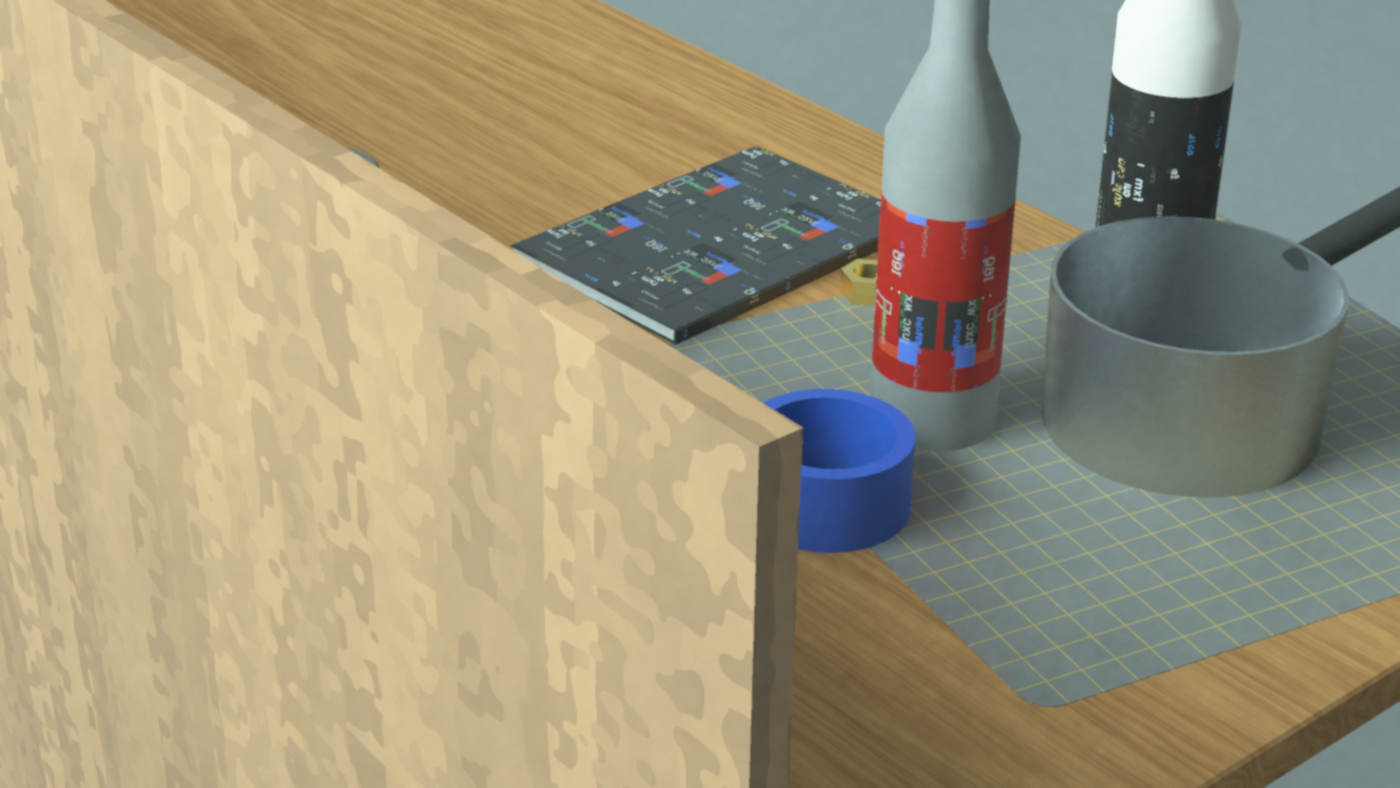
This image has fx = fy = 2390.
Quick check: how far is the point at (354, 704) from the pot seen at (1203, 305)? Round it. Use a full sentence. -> The vector from the point at (354, 704) to the pot seen at (1203, 305) has a length of 2 feet.
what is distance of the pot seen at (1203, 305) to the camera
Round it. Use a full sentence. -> Measured from the camera, the pot seen at (1203, 305) is 5 feet away.
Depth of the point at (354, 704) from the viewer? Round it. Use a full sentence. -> In camera coordinates, the point at (354, 704) has a depth of 4 feet.
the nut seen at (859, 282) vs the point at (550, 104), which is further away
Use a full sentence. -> Ranking the nut seen at (859, 282) and the point at (550, 104) by depth, the farther comes out as the point at (550, 104).
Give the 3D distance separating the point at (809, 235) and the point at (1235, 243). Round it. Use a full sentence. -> The point at (809, 235) and the point at (1235, 243) are 1 foot apart.
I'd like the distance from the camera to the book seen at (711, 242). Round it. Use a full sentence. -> Measured from the camera, the book seen at (711, 242) is 5 feet away.
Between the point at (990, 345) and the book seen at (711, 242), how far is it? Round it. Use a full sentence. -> In the real scene, the book seen at (711, 242) and the point at (990, 345) are separated by 1 foot, point to point.
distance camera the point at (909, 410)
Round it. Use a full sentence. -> The depth of the point at (909, 410) is 5 feet.
